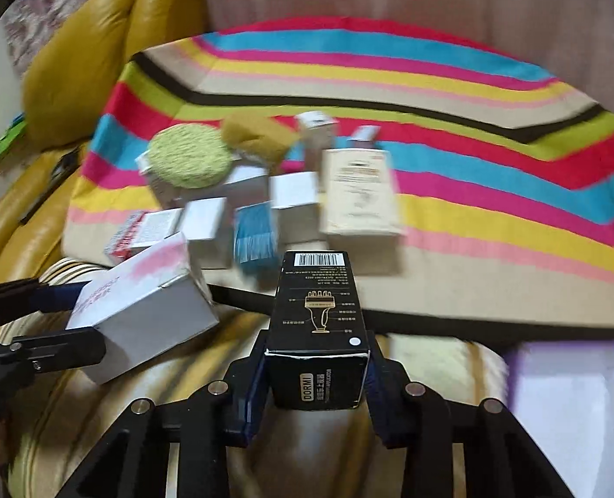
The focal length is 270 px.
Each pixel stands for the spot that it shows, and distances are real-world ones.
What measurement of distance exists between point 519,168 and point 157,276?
1.413 feet

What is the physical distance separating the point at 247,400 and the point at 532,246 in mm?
284

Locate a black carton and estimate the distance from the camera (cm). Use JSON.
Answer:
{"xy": [317, 319], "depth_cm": 10.2}

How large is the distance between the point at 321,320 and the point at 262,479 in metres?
0.07

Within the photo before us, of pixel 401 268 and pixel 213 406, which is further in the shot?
pixel 401 268

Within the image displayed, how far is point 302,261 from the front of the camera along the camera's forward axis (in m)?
0.14

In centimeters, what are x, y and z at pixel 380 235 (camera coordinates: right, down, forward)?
(4.6, -0.9, 16.5)

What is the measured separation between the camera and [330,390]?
0.09 metres

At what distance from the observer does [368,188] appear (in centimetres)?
18.5

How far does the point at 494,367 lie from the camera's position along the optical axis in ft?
0.46

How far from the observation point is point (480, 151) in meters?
0.30

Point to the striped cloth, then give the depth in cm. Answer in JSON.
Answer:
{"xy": [494, 184], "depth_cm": 26.0}

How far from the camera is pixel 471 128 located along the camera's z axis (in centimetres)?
35.1

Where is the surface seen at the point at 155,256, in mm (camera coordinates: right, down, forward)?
(-81, 3, 128)

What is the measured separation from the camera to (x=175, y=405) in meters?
0.07

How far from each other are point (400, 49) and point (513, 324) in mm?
564

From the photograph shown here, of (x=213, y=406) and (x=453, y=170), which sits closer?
(x=213, y=406)

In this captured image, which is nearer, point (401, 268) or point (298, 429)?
point (298, 429)

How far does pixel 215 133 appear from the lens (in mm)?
229
